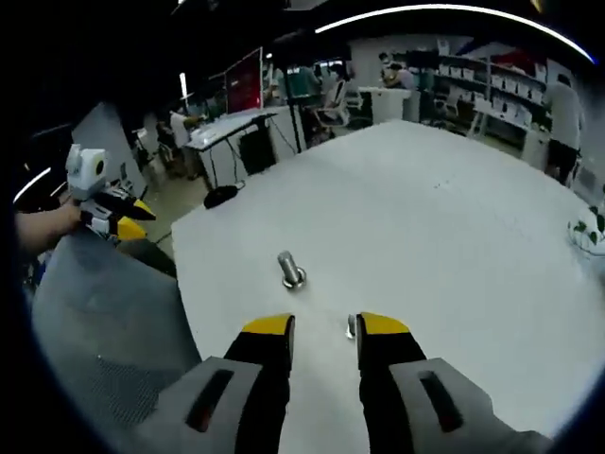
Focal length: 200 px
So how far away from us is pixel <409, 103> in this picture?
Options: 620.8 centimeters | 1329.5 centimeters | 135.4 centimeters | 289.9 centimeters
289.9 centimeters
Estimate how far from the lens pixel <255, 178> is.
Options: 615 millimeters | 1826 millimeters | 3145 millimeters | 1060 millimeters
615 millimeters
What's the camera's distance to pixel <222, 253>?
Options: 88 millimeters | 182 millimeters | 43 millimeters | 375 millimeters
375 millimeters
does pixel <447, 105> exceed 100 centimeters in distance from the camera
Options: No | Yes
Yes
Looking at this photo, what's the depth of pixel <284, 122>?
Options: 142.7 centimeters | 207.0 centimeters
207.0 centimeters
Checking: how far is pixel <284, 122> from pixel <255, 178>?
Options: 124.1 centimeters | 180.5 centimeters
180.5 centimeters
